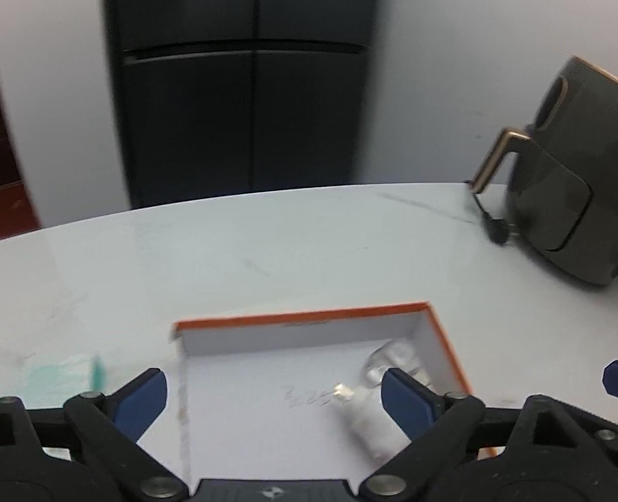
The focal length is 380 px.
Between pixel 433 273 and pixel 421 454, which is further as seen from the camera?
pixel 433 273

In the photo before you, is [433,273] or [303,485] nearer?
[303,485]

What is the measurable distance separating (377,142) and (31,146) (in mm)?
1206

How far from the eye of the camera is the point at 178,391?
0.969 feet

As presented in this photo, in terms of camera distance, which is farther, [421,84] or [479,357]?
[421,84]

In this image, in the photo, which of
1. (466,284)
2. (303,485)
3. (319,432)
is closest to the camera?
(303,485)

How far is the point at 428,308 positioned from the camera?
0.341 meters

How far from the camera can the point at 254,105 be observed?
3.911 feet

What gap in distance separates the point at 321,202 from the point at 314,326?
0.821 ft

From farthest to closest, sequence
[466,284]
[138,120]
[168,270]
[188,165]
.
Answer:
[188,165] > [138,120] > [466,284] > [168,270]

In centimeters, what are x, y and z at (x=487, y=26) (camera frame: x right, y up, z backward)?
(45.9, 57.5, -76.3)

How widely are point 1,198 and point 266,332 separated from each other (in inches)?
85.20

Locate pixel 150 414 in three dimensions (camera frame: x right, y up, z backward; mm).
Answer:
(-53, -55, -113)

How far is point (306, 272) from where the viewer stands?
42.5cm

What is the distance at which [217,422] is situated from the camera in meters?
0.278

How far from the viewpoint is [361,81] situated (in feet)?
4.148

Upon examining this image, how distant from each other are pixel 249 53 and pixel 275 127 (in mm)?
285

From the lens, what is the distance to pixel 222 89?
1.120m

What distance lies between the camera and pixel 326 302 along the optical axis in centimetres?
39.5

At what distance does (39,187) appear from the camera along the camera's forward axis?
1.029 m

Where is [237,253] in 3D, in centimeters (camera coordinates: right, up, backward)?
(-8.3, -0.2, -43.9)

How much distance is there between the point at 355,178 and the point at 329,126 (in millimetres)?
289

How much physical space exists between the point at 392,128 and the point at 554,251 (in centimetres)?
92.2
